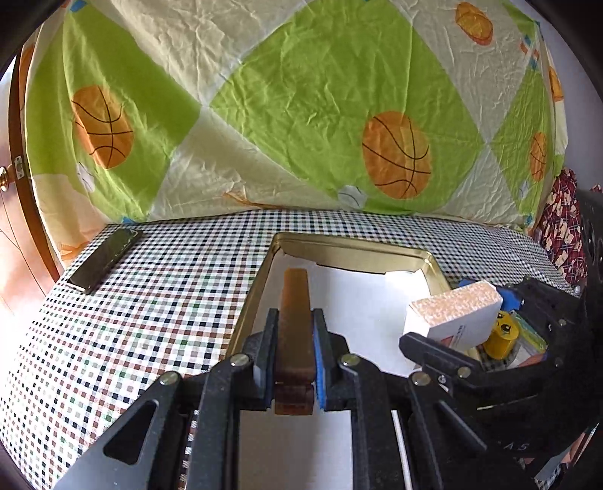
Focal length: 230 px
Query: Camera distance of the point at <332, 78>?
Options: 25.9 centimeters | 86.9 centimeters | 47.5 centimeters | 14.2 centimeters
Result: 25.9 centimeters
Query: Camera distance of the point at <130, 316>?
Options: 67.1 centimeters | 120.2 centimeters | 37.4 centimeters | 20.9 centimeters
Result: 20.9 centimeters
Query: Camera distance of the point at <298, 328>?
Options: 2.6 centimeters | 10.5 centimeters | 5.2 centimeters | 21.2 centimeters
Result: 10.5 centimeters
